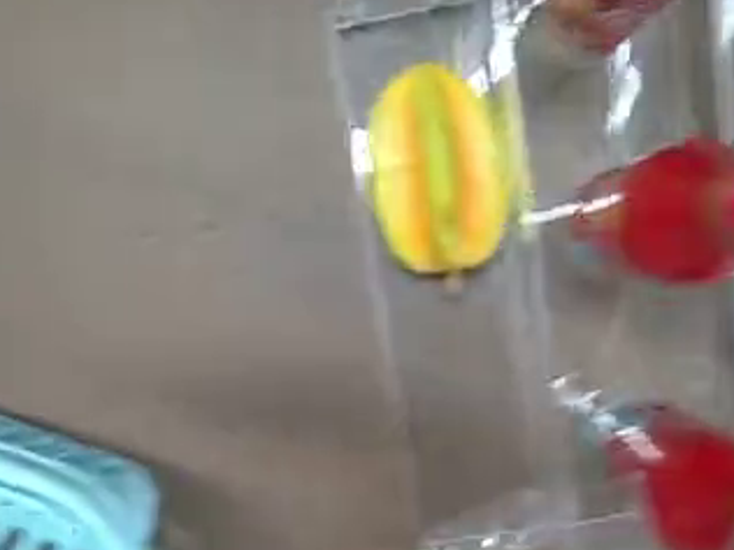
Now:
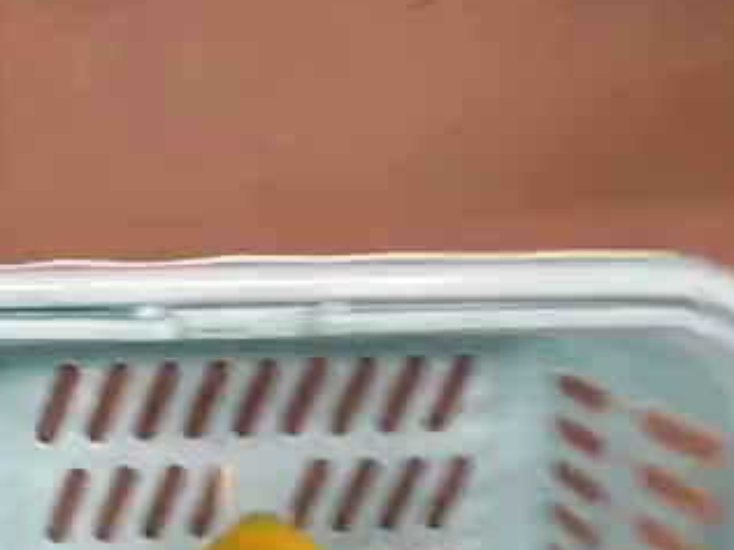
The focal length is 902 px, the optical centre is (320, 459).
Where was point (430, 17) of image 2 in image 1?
[142, 246]
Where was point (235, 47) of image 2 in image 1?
[5, 222]
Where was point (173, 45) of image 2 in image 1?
out of view
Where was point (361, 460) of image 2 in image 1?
[13, 528]
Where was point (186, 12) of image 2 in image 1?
out of view
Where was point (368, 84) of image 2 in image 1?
[87, 276]
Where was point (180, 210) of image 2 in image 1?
out of view
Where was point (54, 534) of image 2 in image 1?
out of view
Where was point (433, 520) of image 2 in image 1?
out of view
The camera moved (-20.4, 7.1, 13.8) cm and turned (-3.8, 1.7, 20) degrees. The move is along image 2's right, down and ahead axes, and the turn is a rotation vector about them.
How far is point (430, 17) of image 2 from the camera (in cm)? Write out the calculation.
Same point in image 1: (142, 246)
Lens distortion: small
Without the rotation = (142, 246) rotated by (3.8, -1.7, -20) degrees = (37, 262)
Parallax in x = 37 − 430 = -393 px
Pixels from centre = 37 − 320 = -283 px
Depth = (focal length × move right − pixels from centre × move ahead) ÷ parallax = (902 × (-20.4) − (-283) × 13.8) ÷ (-393) = (-18400.8 − (-3905.4)) ÷ (-393) = -14495.4 ÷ (-393) = 36.9 cm
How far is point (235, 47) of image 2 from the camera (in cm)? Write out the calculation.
Same point in image 1: (5, 222)
Lens distortion: small
Without the rotation = (5, 222) rotated by (3.8, -1.7, -20) degrees = (-105, 286)
Parallax in x = -105 − 235 = -340 px
Pixels from centre = -105 − 320 = -425 px
Depth = (focal length × move right − pixels from centre × move ahead) ÷ parallax = (902 × (-20.4) − (-425) × 13.8) ÷ (-340) = (-18400.8 − (-5865)) ÷ (-340) = -12535.8 ÷ (-340) = 36.9 cm
